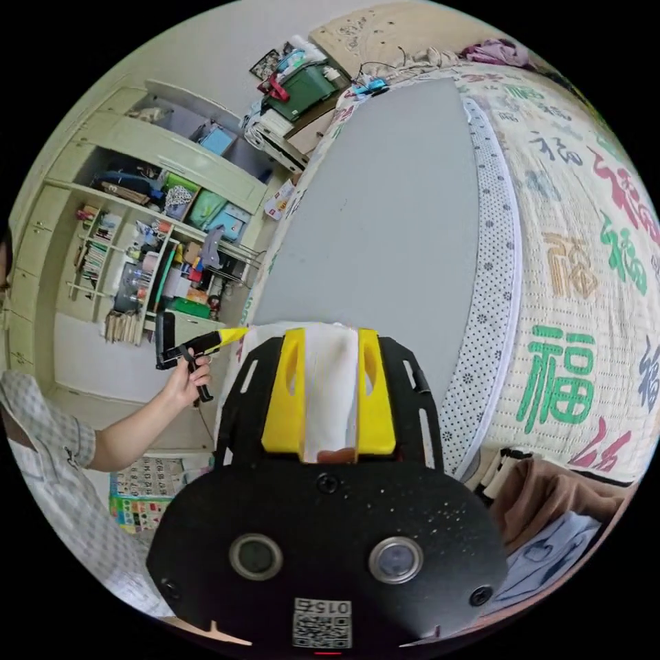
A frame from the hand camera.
point (421, 313) depth (from camera): 0.21 meters.
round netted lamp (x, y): No round netted lamp visible.
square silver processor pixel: Not in this picture.
pixel of the grey board: (392, 206)
distance camera to point (231, 313): 1.92 meters.
